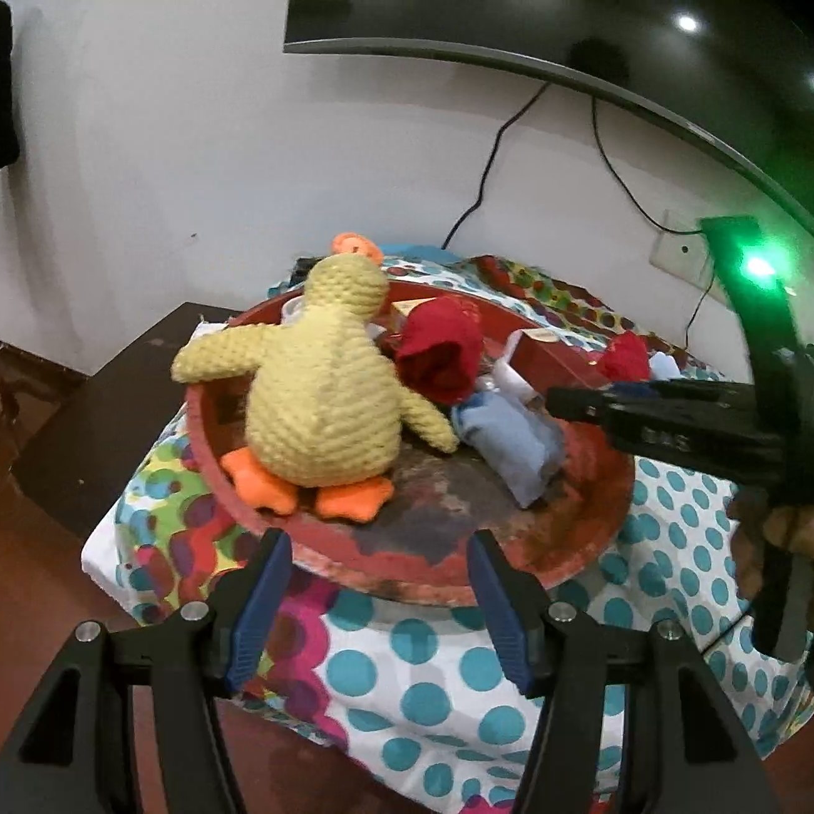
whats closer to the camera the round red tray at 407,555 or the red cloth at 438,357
The round red tray
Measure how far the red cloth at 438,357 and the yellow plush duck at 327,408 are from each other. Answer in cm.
10.0 centimeters
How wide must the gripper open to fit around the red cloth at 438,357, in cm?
5.6 centimeters
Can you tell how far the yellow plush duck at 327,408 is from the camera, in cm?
18.8 centimeters
